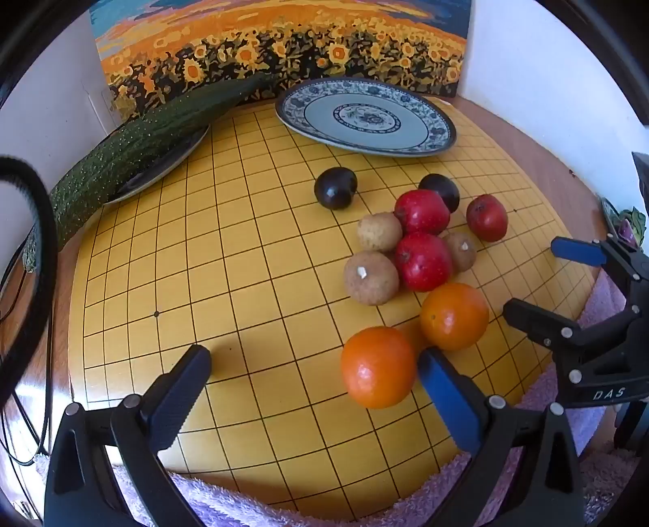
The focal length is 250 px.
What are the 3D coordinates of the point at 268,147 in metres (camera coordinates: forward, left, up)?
(0.186, 0.038, 0.108)

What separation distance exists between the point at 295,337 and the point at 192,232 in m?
0.095

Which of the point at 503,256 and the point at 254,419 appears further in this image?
the point at 503,256

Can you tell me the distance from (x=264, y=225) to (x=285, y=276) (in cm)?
3.8

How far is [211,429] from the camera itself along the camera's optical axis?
9.5cm

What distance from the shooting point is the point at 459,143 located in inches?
8.00

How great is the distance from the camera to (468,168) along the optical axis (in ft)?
0.601

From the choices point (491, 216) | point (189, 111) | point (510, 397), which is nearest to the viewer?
point (510, 397)

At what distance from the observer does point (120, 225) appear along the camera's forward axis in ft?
0.502

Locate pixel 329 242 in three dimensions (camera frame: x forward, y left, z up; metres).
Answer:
(0.142, -0.009, 0.019)

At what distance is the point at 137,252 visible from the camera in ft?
0.461

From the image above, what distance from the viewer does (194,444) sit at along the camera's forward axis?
91 millimetres

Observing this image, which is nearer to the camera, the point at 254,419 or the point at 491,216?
the point at 254,419

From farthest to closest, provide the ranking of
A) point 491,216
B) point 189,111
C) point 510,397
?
point 189,111 > point 491,216 > point 510,397

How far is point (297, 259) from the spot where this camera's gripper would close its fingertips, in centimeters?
4.5

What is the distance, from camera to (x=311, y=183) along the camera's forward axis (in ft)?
0.542

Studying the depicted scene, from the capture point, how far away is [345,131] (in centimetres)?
19.0

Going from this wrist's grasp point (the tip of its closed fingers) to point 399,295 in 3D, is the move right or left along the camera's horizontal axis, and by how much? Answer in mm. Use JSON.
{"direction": "right", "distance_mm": 46}

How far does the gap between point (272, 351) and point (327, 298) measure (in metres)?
0.039

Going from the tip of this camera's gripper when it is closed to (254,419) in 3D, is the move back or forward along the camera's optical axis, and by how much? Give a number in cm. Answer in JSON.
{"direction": "back", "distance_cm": 3.2}

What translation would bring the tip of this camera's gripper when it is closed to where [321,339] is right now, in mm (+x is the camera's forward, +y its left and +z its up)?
(-13, -4, 4)

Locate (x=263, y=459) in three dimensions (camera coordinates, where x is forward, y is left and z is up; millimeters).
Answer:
(90, 23, -84)

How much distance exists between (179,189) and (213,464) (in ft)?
0.610

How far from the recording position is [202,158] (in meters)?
0.184

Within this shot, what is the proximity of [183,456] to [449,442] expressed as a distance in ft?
0.439

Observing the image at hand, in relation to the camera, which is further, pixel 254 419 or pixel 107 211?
pixel 107 211

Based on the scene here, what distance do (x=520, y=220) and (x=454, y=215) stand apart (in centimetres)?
8.0
